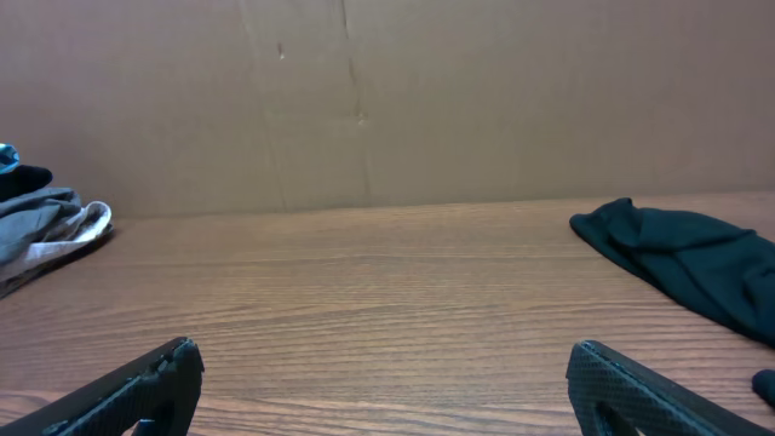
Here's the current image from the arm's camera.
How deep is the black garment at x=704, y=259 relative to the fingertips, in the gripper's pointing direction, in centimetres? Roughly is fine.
about 25 centimetres
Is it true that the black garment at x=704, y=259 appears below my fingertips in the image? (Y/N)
N
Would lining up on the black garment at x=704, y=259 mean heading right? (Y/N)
Y
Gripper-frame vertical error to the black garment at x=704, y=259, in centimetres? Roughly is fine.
12 centimetres down
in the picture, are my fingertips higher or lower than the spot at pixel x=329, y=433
higher
